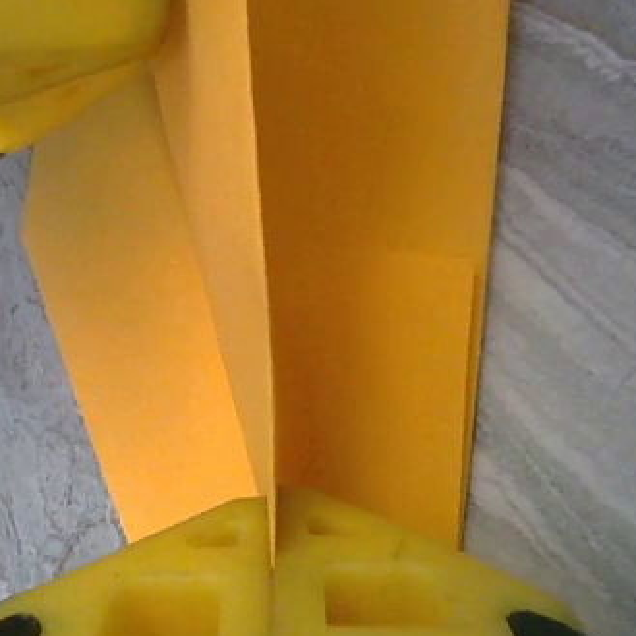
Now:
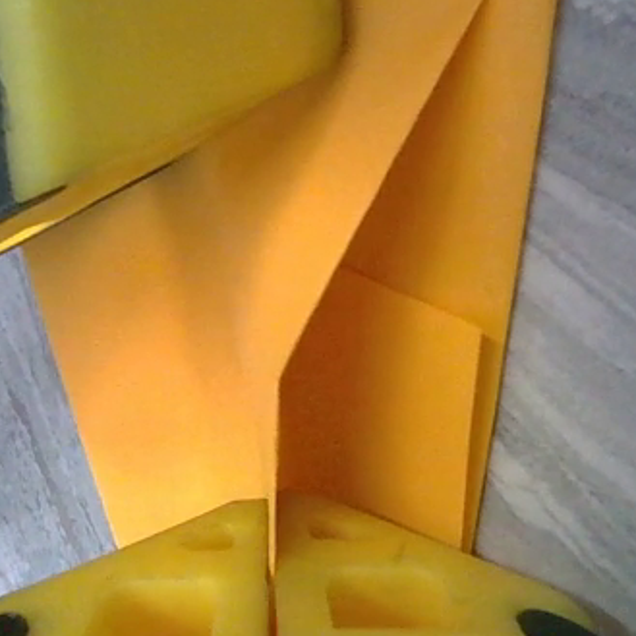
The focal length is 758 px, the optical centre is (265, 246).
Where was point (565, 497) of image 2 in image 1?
[527, 488]
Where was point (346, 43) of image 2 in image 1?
moved
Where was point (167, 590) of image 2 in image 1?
moved
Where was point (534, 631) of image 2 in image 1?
on the gripper
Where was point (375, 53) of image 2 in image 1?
moved
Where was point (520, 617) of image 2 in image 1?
on the gripper
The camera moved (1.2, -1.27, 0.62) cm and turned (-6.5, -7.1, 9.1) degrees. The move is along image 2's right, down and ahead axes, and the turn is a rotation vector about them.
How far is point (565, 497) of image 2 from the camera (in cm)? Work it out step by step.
Same point in image 1: (527, 488)
Lens distortion: small
With the camera's turn undone = (527, 488) rotated by (6.5, 7.1, -9.1) degrees = (658, 354)
Parallax in y = 354 − 497 = -143 px
Pixels from centre = 354 − 246 = 108 px
Depth = (focal length × move down − pixels from centre × move ahead) / parallax = (758 × (-1.27) − 108 × 0.62) / (-143) = (-962.66 − 66.96) / (-143) = -1029.62 / (-143) = 7.2 cm
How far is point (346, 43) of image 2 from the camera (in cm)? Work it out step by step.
Same point in image 1: it moved, so can't triangulate
Estimated depth ≈ 8.2 cm
